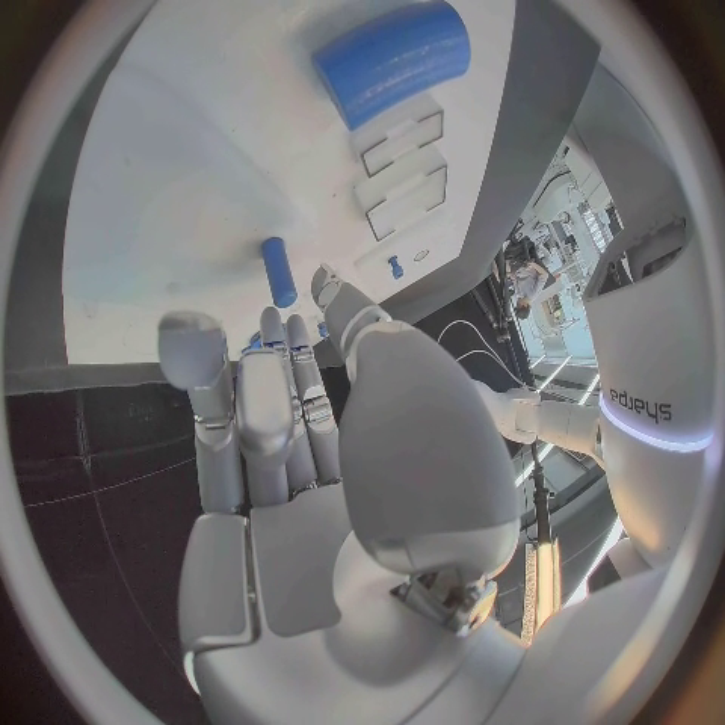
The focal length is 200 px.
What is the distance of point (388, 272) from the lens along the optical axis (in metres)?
0.259

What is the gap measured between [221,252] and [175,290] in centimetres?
4.6

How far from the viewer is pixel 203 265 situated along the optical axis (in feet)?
0.375

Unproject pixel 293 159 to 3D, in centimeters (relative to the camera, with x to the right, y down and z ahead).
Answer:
(-3.4, -9.0, 8.9)

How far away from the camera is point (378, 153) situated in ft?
0.312

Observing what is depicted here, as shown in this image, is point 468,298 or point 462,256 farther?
point 468,298

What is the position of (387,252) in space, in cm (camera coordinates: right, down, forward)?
(3.6, -9.8, 21.5)

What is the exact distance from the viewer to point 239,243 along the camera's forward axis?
0.120 m

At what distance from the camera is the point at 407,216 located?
147mm

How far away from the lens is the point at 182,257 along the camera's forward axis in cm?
9.8

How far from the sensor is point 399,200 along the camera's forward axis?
128mm

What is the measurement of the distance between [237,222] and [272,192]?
27 millimetres

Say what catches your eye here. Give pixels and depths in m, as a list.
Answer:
- small blue peg (278, 272): 0.117 m

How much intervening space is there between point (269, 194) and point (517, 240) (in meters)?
3.073

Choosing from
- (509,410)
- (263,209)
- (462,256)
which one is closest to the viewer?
(263,209)

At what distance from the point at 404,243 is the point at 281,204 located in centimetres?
14.6

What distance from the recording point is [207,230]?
0.095 metres

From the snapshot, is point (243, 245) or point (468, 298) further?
point (468, 298)
